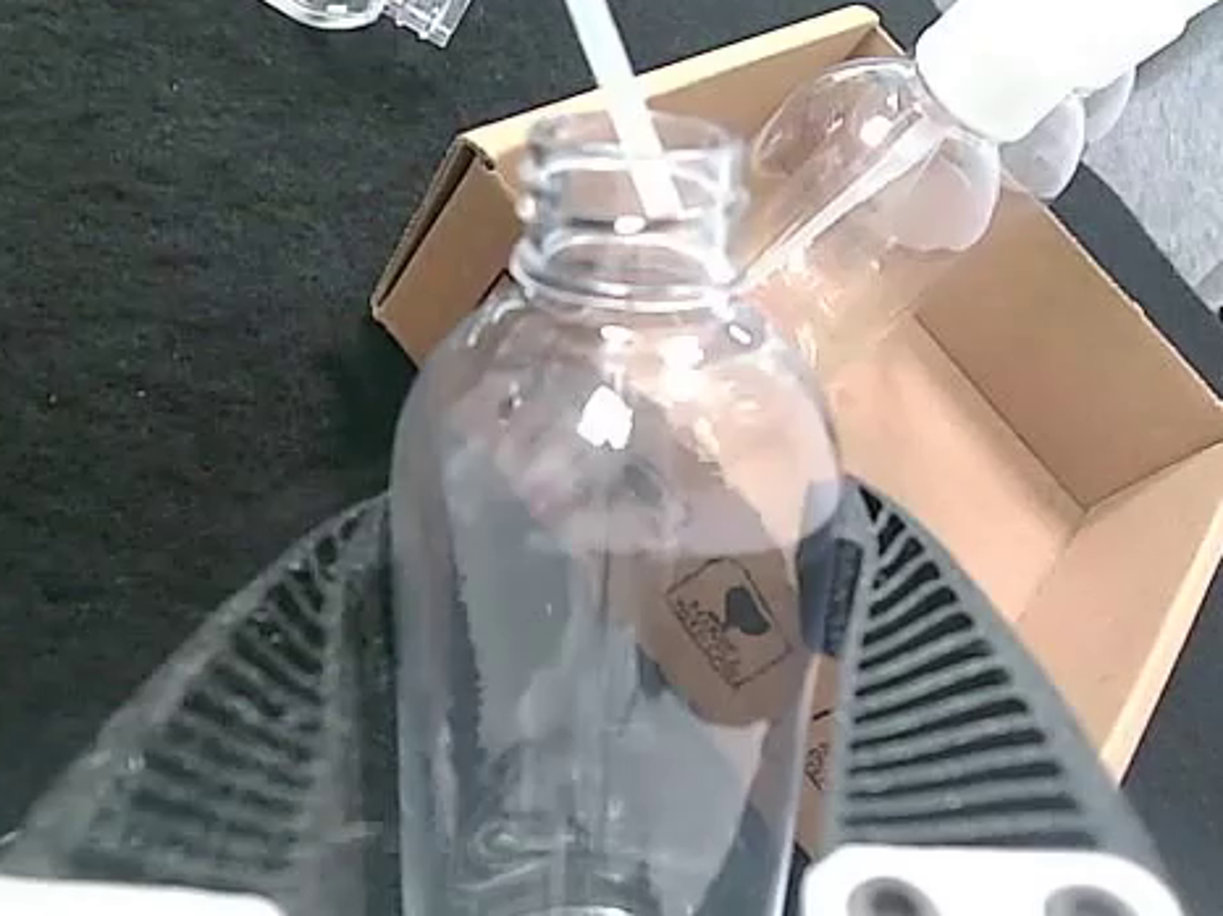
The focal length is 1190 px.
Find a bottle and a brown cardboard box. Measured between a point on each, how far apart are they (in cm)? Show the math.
Bottle: pixel (618, 481), depth ≈ 11.4 cm
Brown cardboard box: pixel (1024, 416), depth ≈ 31.7 cm
Offset in the image plane ≈ 11.1 cm
Depth offset = 31.7 − 11.4 = 20.3 cm
Distance = √(offset in the image plane² + depth offset²) = √(11.1² + 20.3²) = 23.1 cm
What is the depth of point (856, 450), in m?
0.286
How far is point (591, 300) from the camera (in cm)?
12.2
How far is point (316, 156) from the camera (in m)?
0.247
